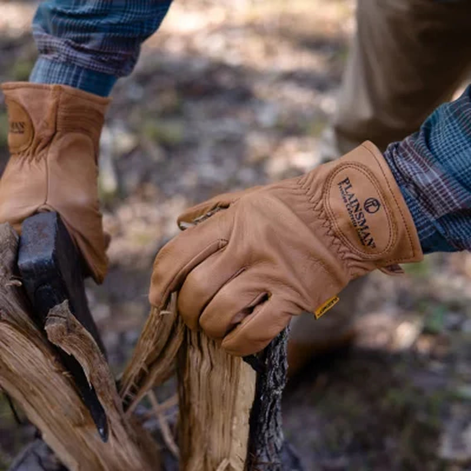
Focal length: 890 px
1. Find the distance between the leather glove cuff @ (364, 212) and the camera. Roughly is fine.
27 inches
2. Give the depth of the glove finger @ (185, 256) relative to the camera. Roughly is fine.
27 inches
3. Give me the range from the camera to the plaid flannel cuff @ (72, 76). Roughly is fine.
32 inches
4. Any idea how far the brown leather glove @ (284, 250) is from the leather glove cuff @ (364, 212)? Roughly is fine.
3 inches
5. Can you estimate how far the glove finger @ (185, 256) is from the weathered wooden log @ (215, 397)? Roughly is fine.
6 inches
